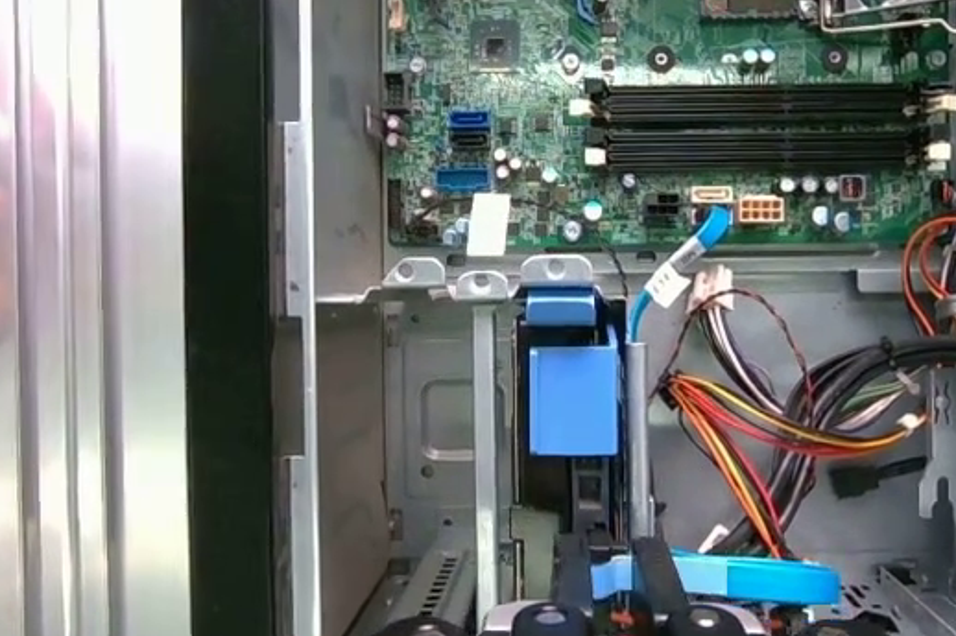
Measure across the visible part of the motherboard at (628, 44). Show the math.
Actual size ≈ 24.2 cm
Endpoints: (386, 44), (947, 44)
Size in the image = 947 − 386 = 561 px
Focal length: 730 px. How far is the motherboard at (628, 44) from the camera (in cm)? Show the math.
Depth = focal length × actual size ÷ size in the image = 730 × 24.2 ÷ 561 = 31.5 cm
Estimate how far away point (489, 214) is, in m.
0.26
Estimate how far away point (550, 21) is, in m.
0.32
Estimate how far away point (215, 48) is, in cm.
16.0
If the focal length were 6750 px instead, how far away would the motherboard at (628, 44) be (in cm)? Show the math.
Depth = focal length × actual size ÷ size in the image = 6750 × 24.2 ÷ 561 = 291.2 cm
